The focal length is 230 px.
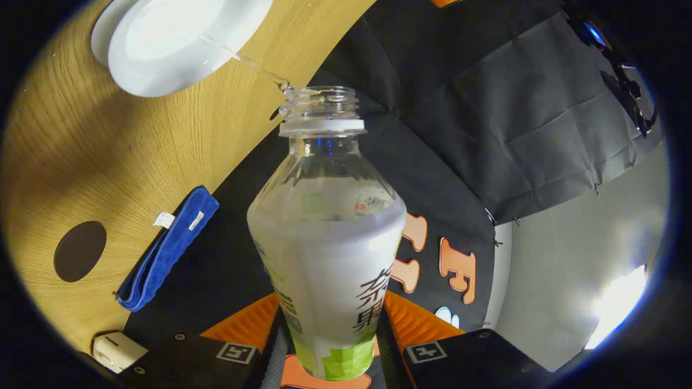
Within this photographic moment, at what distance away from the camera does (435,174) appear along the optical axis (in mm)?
801

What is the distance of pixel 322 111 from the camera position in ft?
0.251

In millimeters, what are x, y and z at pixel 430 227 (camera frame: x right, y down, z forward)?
(307, 137, 779)

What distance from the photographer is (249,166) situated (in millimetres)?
534

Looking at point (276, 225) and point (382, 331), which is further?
point (382, 331)

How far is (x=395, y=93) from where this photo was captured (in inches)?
27.55

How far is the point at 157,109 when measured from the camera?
0.137 metres

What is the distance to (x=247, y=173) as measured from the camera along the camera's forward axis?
527mm

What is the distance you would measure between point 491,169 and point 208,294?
3.634 feet

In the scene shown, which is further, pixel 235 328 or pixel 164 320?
pixel 164 320

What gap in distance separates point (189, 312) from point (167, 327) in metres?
0.085

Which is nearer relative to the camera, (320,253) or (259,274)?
(320,253)

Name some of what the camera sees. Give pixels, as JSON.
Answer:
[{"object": "teacup", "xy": [172, 14]}, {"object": "water bottle", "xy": [328, 240]}, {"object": "small white box", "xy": [118, 350]}, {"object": "coaster", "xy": [79, 252]}]

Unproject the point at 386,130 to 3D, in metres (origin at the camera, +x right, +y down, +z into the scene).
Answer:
(0.138, -0.237, 0.714)

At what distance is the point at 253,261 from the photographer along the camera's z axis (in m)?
0.457

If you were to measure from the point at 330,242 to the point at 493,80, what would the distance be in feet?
3.618

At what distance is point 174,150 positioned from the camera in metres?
0.209

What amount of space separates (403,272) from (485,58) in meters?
1.025
